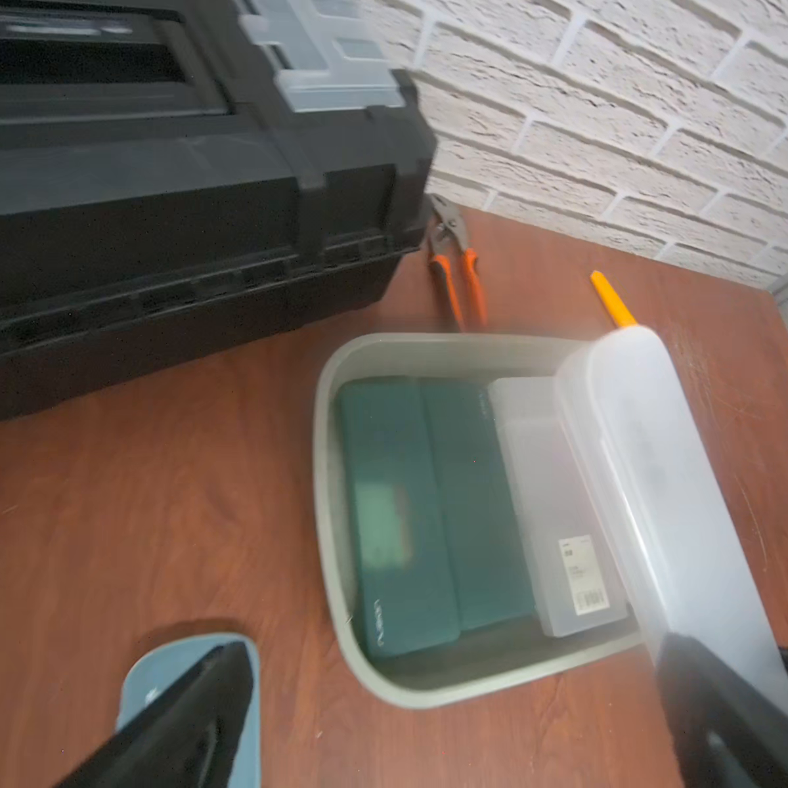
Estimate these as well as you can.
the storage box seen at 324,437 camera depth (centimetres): 31.4
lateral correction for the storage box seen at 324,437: left
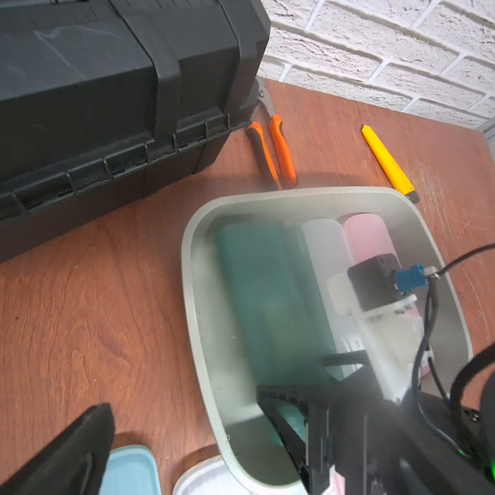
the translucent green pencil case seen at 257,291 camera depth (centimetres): 30.4
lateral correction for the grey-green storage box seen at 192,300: left
